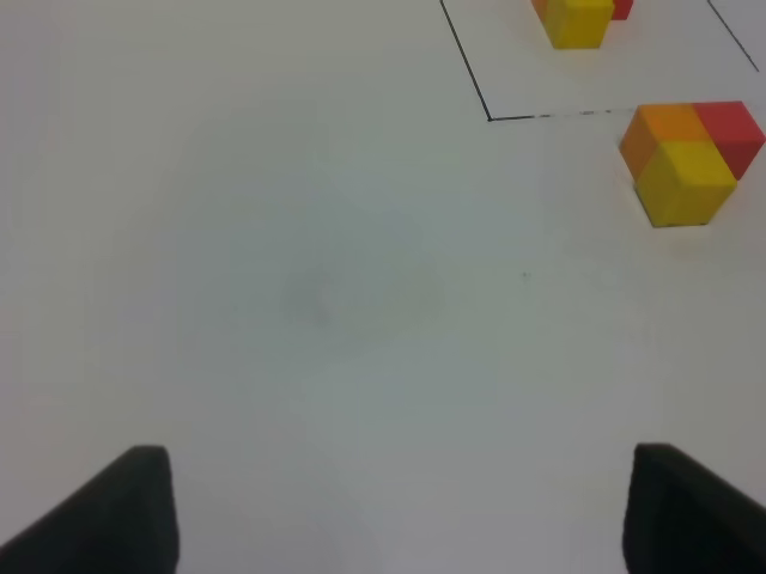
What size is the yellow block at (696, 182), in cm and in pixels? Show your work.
Actual span: about 6.3 cm
Edge pixels: (637, 185), (735, 181)
Span in the image = sqrt((735 - 637)^2 + (185 - 181)^2) = 98 px
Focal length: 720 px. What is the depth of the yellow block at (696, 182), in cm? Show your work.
Distance = focal length * actual span / span in the image = 720 * 6.3 / 98 = 46.3 cm
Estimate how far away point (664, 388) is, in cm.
41.0
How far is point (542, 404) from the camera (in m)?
0.396
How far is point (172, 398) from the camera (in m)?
0.379
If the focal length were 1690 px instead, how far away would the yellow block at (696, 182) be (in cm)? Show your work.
Distance = focal length * actual span / span in the image = 1690 * 6.3 / 98 = 108.6 cm
